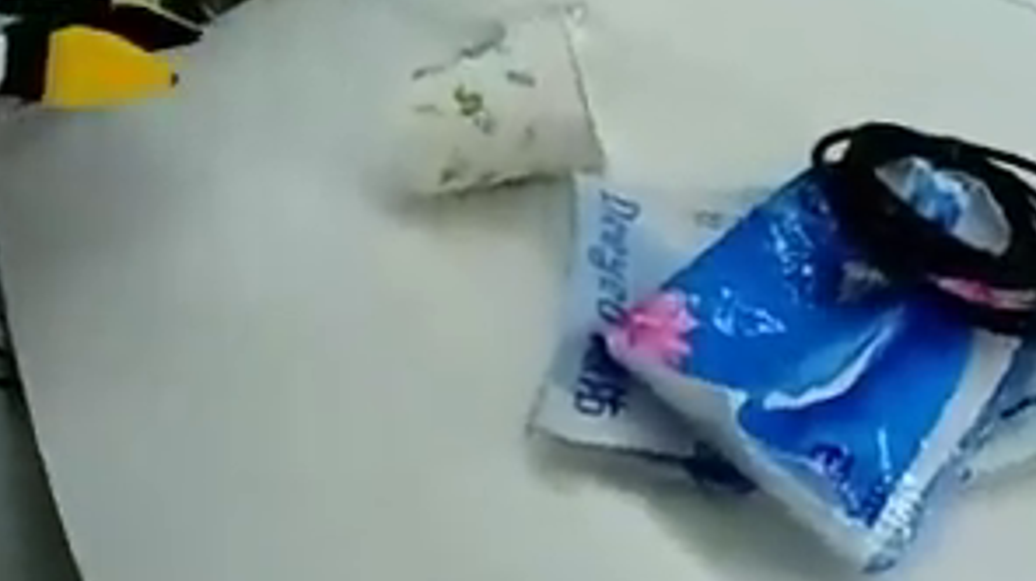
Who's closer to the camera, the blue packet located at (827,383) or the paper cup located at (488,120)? the blue packet
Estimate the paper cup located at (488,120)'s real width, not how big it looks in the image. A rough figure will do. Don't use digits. seven centimetres
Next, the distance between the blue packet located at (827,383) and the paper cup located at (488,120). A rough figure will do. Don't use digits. sixteen centimetres
